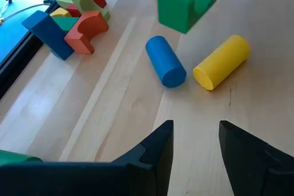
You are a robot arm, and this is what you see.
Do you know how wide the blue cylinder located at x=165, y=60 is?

2.8 centimetres

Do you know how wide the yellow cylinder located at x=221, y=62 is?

2.8 centimetres

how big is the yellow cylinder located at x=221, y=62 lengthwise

6.6 centimetres

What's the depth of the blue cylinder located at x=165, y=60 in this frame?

20.2 centimetres

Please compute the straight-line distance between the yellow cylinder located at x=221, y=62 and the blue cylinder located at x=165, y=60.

5.8 centimetres

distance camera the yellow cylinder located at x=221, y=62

18.8 centimetres

